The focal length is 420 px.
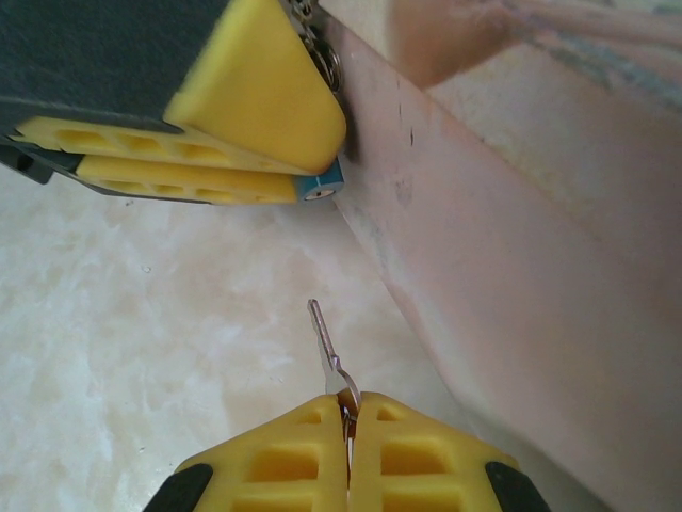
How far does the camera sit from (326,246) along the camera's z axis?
20.7 cm

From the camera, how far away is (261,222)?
0.225 metres

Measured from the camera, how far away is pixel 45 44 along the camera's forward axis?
73 mm

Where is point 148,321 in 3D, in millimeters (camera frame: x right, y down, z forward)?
(-98, 31, 211)

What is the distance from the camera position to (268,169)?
0.320ft

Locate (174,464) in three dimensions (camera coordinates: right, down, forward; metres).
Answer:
(-0.069, 0.084, 0.171)

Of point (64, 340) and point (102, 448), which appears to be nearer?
point (102, 448)

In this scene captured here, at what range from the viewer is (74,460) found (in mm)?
183

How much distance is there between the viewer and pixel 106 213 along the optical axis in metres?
0.262

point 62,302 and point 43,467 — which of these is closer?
point 43,467

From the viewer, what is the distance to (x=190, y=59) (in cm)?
7.8

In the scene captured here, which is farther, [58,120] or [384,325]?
[384,325]

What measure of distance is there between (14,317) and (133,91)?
22.8 cm

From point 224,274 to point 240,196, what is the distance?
0.328 ft

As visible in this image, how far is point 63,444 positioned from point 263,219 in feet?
0.461

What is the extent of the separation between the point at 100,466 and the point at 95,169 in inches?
5.53

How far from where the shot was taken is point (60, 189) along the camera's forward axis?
28.7 cm
